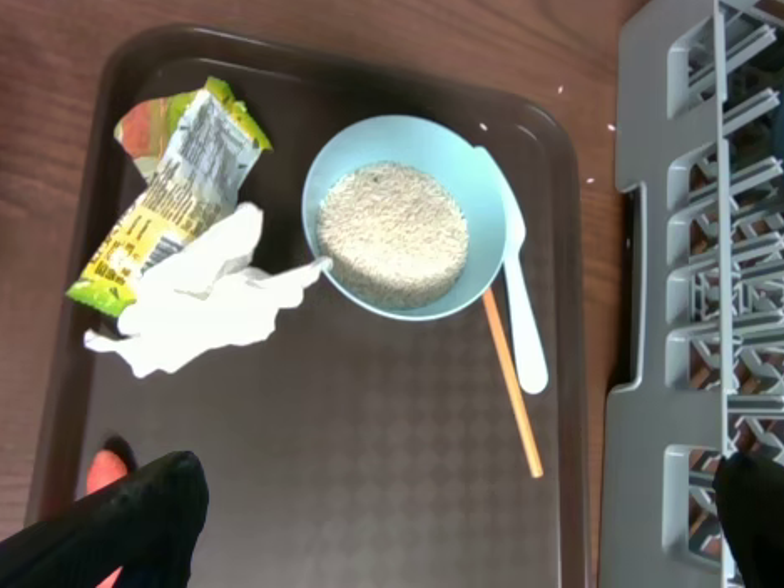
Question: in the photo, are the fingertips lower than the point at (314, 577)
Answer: No.

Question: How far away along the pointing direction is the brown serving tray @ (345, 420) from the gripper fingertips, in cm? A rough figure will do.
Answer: The brown serving tray @ (345, 420): 18 centimetres.

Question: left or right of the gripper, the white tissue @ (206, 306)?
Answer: I'd say left.

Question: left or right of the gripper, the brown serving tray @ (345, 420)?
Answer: From what I can see, left.

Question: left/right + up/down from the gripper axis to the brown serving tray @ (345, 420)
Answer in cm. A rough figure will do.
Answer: Go 7 centimetres left and 14 centimetres down.

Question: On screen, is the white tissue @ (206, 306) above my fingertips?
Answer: Yes.

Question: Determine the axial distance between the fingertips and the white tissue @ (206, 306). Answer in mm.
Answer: Around 168 millimetres forward.

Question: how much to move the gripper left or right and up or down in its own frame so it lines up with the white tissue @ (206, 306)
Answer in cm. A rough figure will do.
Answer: The gripper should go 13 centimetres left and 6 centimetres down.

